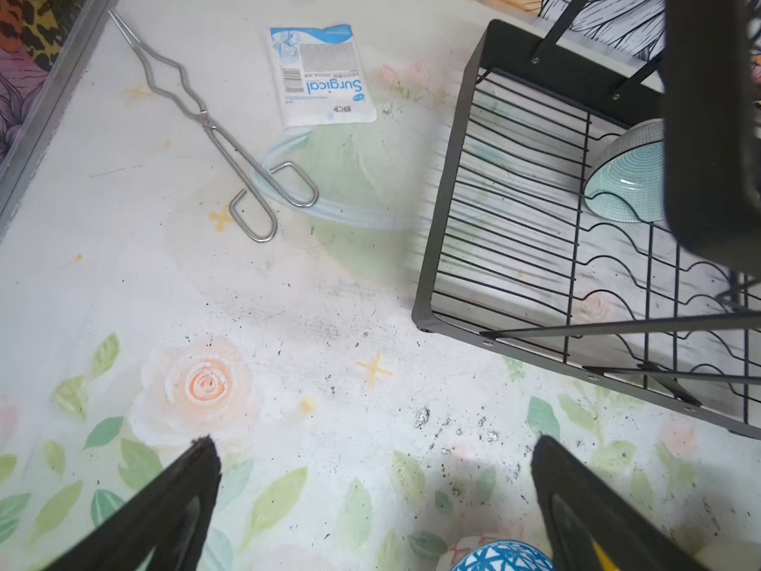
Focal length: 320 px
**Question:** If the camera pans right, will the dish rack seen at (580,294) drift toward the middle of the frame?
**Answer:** Yes.

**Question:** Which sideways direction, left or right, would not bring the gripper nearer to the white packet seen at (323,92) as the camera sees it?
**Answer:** Right.

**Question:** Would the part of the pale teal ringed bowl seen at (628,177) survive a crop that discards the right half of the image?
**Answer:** No.

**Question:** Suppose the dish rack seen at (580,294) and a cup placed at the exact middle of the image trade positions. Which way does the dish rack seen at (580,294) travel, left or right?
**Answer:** Left.

